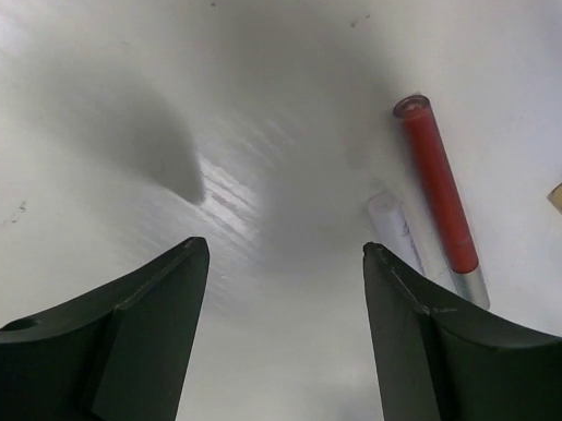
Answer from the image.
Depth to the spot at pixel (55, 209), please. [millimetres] 151
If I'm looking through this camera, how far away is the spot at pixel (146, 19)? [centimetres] 12.0
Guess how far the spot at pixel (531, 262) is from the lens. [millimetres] 218
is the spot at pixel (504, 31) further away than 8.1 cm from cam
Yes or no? Yes.
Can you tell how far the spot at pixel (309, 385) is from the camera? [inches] 9.8
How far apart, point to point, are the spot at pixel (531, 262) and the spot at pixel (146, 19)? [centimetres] 21.2
